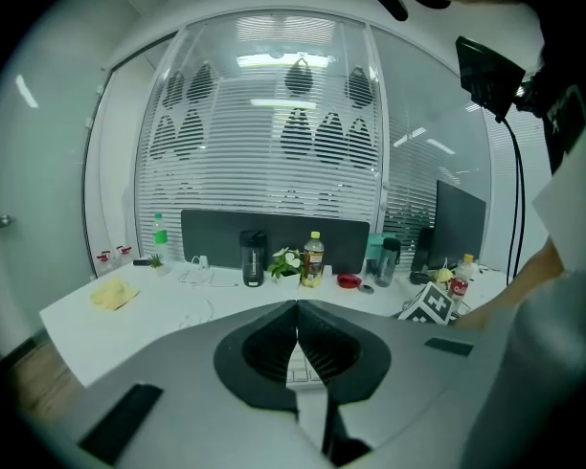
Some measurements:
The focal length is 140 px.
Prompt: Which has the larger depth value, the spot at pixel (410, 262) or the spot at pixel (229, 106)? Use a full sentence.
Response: Seen from the camera, of the spot at pixel (410, 262) and the spot at pixel (229, 106) the further one is the spot at pixel (410, 262).

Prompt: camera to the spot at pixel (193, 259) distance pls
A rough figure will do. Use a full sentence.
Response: From the lens, the spot at pixel (193, 259) is about 559 millimetres away.

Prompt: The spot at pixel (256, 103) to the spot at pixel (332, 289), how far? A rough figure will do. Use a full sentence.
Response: Measured point to point, the spot at pixel (256, 103) and the spot at pixel (332, 289) are 846 millimetres apart.

